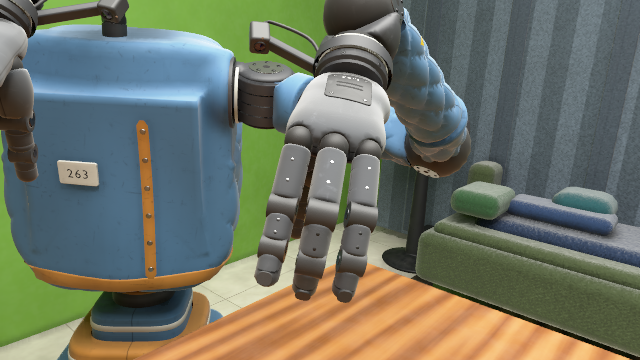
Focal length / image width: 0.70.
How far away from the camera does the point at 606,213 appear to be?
1970 mm

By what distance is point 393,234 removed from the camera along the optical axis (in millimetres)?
3185

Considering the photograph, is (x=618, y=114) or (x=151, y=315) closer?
(x=151, y=315)

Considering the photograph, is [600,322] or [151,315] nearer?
[151,315]

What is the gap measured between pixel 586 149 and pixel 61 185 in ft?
7.79

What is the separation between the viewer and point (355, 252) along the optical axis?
26.1 cm

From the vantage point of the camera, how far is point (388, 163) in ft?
10.01

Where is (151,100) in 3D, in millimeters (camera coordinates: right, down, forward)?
(-265, -125, 707)

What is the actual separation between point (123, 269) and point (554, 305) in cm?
167.0

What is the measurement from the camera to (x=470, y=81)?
2.62 meters

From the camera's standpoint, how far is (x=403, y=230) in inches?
120.16

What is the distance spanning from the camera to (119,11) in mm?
423

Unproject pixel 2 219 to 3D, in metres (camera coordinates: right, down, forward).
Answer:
(-1.152, 0.143, 1.629)

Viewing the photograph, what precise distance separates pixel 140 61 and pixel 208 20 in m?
1.55

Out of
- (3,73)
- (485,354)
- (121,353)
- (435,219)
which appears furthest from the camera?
(435,219)

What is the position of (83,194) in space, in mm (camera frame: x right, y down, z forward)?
(-399, 24, 758)

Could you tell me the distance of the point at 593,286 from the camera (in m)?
1.71

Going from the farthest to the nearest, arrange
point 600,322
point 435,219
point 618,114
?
point 435,219 → point 618,114 → point 600,322

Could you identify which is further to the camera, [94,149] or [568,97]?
[568,97]

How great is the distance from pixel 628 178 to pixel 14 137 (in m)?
2.54

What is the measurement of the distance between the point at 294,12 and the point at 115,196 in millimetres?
2062

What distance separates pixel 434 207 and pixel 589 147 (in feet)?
3.07

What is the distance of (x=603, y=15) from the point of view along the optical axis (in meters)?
2.17
